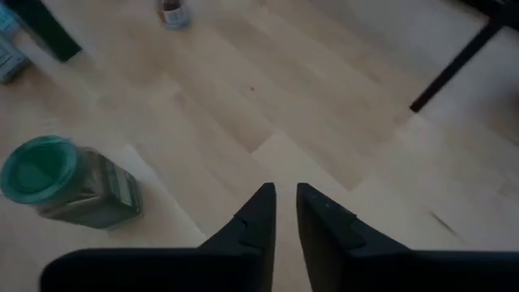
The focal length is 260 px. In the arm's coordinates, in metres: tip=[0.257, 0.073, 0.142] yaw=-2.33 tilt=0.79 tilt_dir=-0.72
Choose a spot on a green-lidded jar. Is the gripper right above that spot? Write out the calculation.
Green-lidded jar: pixel (66, 182)
Going straight down, the gripper lands at: (280, 233)
Gap right in the image ≈ -0.132 m
Gap up in the image ≈ 0.017 m
Image right, in the arm's axes = (cos(yaw), sin(yaw)) = (cos(-2.33), sin(-2.33)) = (-0.688, -0.725)
Image up, in the arm's axes = (-sin(yaw), cos(yaw)) = (0.725, -0.688)
Move = gap right × image right + gap up × image up = -0.132 × (-0.688, -0.725) + 0.017 × (0.725, -0.688) = (0.103, 0.084) m
New position = tip + move = (0.257, 0.073) + (0.103, 0.084) = (0.360, 0.157) m
Distance to move = √(0.103² + 0.084²) = 0.133 m
Lined up (within 0.02 m)? 0.133 ≥ 0.02, so no
